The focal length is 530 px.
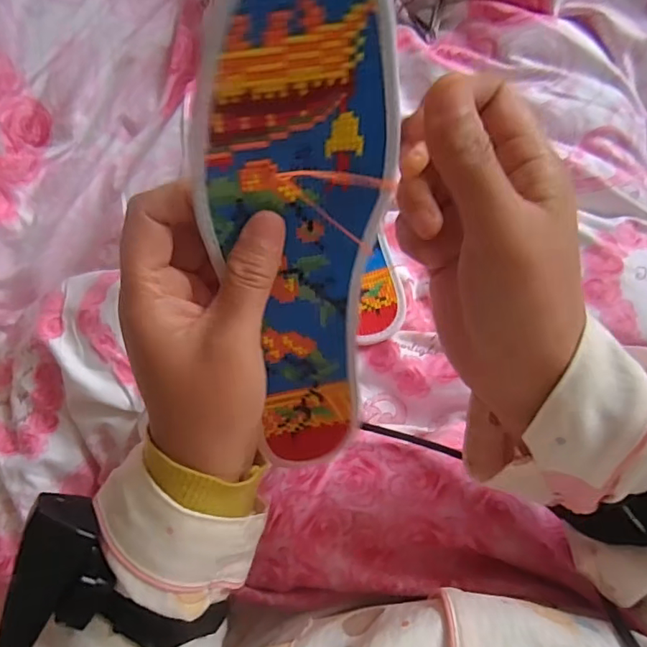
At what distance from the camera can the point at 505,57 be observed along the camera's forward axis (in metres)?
0.453

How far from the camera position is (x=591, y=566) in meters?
0.256

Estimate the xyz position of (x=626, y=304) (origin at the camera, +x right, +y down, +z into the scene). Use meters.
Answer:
(0.207, -0.011, 0.387)

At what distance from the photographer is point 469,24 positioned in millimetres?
480

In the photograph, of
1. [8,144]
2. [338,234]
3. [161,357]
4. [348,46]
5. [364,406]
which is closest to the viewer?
[348,46]

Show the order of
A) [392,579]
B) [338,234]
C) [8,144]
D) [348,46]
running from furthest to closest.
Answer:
[8,144] → [392,579] → [338,234] → [348,46]

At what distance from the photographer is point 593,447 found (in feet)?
0.713

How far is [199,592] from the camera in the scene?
0.780 ft

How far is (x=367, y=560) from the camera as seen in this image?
30.2 cm

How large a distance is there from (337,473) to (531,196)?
19.8cm

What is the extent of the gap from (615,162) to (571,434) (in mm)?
301

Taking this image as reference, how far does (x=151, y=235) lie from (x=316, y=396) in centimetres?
12.7

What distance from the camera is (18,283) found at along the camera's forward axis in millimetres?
555

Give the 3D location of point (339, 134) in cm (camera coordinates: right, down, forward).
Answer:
(0.5, -7.1, 20.9)

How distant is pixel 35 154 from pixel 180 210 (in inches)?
18.35

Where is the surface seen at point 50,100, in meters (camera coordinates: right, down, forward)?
(-0.302, -0.244, 0.575)

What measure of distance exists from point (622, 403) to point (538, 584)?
5.84 inches

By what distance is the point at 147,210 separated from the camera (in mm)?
212

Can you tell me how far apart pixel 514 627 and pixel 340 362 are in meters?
0.143

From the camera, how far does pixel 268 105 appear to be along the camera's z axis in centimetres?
19.5

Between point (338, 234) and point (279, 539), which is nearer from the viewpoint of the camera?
point (338, 234)

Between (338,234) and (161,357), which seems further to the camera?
(338,234)

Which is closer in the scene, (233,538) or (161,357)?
(161,357)
